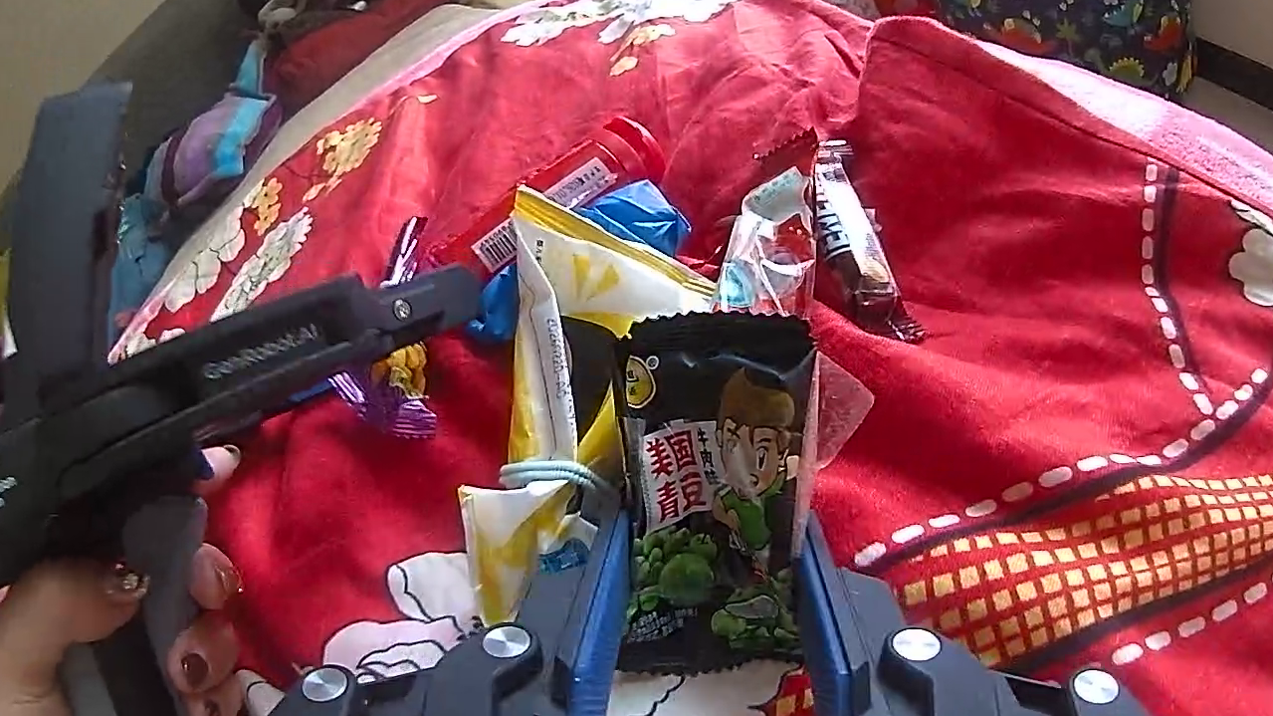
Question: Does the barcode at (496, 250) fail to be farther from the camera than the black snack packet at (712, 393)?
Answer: no

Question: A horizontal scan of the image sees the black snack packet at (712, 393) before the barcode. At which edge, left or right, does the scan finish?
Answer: left

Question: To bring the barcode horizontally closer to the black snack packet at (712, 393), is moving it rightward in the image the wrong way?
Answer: no

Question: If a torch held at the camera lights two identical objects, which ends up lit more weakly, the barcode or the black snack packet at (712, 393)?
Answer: the barcode

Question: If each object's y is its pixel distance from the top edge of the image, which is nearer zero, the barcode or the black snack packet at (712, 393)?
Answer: the barcode

